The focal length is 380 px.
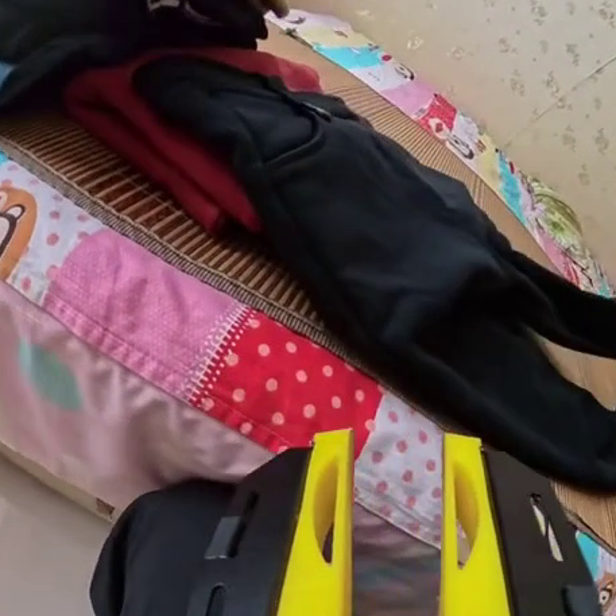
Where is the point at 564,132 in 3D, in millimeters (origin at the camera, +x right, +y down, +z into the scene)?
(1134, -962, 1553)

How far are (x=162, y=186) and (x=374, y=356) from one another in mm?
248

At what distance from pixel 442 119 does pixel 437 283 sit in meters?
1.297

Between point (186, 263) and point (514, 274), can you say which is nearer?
point (186, 263)

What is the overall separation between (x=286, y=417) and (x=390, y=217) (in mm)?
214

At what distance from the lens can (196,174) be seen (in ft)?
1.023

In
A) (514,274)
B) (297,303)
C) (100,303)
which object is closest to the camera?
(100,303)

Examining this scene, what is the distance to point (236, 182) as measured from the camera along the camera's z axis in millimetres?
295

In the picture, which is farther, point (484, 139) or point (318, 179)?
point (484, 139)

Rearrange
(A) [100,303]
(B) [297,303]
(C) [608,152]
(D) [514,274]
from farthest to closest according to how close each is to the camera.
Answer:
(C) [608,152] → (D) [514,274] → (B) [297,303] → (A) [100,303]

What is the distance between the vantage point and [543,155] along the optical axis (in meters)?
1.650

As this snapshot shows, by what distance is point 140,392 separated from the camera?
0.264 m

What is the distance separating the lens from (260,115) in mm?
293

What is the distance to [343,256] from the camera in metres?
0.300

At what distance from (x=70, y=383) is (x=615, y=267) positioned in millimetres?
2370

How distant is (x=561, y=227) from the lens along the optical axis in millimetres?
1406

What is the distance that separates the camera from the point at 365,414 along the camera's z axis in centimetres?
28.2

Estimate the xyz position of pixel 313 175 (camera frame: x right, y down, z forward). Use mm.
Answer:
(1, -106, 308)

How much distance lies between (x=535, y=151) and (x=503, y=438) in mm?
1862

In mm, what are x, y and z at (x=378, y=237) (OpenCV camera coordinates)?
(59, -63, 340)

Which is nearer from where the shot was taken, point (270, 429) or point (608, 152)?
point (270, 429)

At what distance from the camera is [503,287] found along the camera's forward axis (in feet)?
1.403

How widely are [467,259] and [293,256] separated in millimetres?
204
